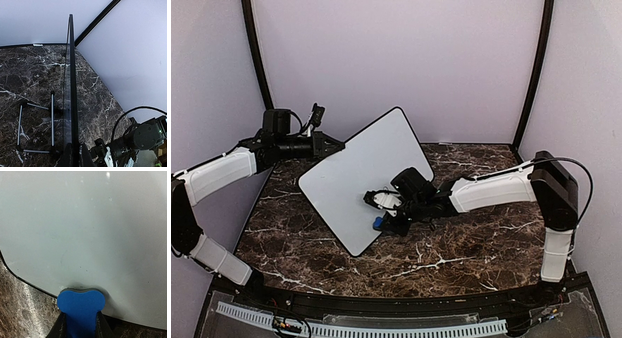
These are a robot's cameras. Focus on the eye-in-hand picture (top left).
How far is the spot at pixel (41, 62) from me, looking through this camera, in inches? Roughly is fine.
20 in
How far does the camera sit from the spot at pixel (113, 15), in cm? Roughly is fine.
73 cm
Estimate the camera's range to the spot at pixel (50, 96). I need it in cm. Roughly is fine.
44 cm
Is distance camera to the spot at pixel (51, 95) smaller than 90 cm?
yes
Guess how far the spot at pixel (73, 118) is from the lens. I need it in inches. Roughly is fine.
4 in
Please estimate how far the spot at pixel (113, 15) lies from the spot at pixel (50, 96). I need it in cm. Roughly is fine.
69 cm
